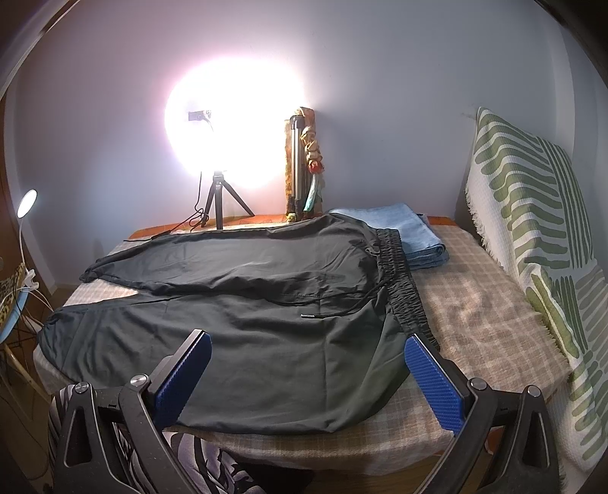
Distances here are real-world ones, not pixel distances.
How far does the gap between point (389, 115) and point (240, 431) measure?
76.6 centimetres

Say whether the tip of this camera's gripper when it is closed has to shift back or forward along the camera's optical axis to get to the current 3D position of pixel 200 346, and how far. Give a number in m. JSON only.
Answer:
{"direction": "back", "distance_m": 0.034}

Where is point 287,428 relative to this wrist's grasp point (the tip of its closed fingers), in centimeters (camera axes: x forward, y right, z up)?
(8.4, -2.2, -14.7)

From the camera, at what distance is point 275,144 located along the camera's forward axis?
60.5 centimetres

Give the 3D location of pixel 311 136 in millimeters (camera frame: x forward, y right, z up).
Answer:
(539, 12, 322)

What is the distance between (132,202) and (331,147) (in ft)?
2.455

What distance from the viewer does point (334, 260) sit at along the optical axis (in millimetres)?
469

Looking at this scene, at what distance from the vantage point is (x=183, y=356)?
0.082 m

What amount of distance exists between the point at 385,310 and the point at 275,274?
199 millimetres

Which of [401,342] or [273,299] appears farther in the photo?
[273,299]

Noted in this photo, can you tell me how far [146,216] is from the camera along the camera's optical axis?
29.13 inches

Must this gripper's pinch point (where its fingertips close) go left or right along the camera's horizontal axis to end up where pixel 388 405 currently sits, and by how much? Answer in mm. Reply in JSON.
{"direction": "right", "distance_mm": 99}

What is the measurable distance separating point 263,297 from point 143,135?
69.6 cm

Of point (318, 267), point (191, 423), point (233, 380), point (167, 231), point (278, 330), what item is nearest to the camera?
point (191, 423)

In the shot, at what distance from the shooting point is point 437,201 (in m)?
0.691

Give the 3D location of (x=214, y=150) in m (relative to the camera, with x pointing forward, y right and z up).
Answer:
(0.542, -0.246, 0.299)

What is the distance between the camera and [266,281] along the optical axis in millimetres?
402

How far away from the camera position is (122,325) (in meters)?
0.336

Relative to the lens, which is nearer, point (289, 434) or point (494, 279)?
point (289, 434)

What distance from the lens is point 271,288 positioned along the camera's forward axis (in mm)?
400

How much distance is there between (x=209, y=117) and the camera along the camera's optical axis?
528 mm

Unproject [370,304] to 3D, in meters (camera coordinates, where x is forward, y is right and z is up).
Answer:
(0.347, 0.098, -0.064)

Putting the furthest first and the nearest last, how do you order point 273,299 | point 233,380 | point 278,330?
point 273,299
point 278,330
point 233,380

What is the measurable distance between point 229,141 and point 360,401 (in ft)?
2.161

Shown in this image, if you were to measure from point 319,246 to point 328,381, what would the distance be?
30.9 centimetres

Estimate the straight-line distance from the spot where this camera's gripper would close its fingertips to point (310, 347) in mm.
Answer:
201

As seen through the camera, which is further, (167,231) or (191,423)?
(167,231)
